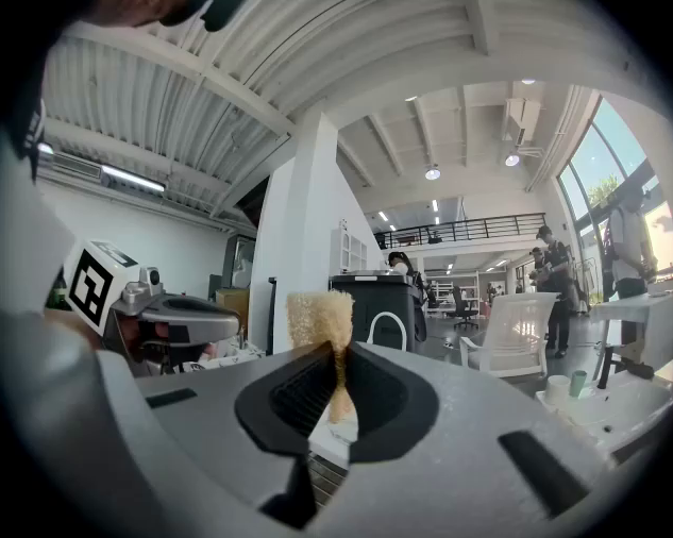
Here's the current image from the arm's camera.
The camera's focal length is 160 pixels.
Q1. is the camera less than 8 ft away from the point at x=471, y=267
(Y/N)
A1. N

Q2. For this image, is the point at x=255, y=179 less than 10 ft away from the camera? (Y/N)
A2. Y

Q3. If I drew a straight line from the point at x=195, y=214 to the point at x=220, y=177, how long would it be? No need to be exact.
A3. about 4 ft

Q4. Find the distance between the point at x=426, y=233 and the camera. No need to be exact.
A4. about 20 ft

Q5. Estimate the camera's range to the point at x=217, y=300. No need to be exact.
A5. about 5 ft

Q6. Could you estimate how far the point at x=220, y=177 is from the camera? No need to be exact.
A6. about 7 ft

